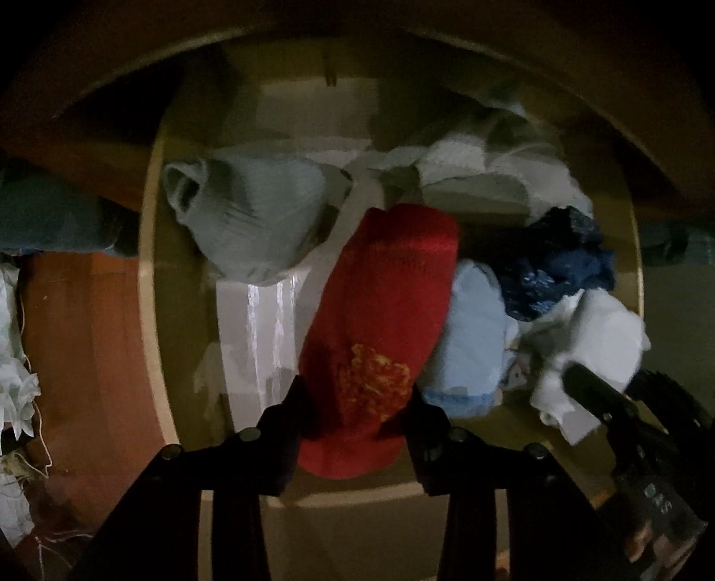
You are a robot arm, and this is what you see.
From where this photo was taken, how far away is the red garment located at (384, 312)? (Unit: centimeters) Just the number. 9.2
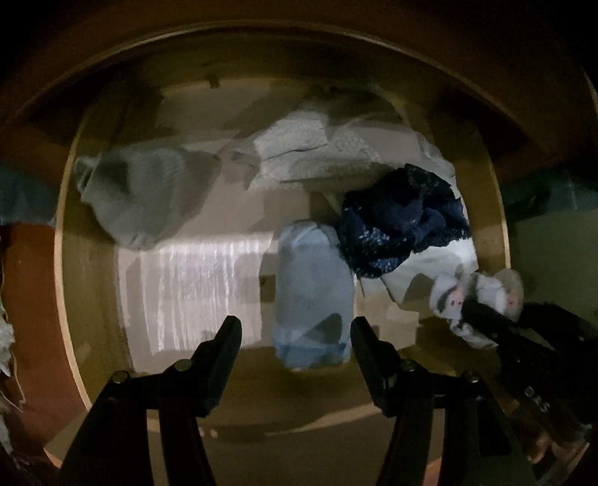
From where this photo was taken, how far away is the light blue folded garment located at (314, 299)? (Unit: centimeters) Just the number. 14.1
